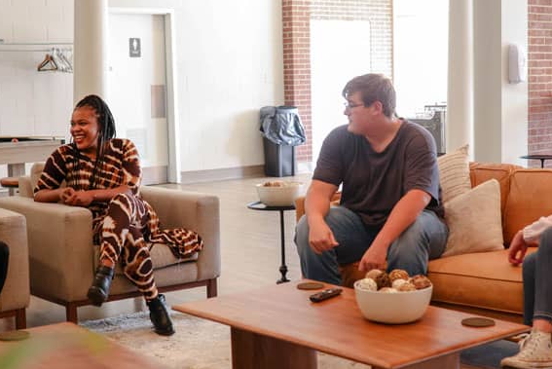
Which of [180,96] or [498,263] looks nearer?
[498,263]

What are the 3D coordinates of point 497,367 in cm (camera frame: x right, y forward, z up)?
(87, 381, -72)

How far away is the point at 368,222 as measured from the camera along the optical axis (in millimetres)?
4173

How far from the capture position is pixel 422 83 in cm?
1368

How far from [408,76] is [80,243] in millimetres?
9885

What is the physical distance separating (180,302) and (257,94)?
6712mm

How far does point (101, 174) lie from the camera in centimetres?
461

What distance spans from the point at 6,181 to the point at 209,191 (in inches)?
170

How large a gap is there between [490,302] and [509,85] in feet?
15.8

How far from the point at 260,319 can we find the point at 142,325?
1.59 metres

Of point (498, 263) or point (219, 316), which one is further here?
point (498, 263)

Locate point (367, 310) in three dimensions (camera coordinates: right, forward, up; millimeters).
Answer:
(287, 3061, -394)

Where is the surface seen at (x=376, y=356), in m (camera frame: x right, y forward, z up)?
(0.28, 2.68, -0.47)

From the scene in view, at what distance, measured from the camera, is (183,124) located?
36.6 feet

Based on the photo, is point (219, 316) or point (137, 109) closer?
point (219, 316)

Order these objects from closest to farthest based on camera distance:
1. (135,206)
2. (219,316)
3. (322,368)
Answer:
(219,316)
(322,368)
(135,206)

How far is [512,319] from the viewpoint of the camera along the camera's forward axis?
372cm

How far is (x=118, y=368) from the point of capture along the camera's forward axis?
2.68 m

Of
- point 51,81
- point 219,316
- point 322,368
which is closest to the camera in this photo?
point 219,316

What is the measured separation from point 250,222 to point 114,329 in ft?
11.3

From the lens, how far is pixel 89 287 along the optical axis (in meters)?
4.38

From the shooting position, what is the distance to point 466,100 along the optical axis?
318 inches

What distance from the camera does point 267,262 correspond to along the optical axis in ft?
20.3
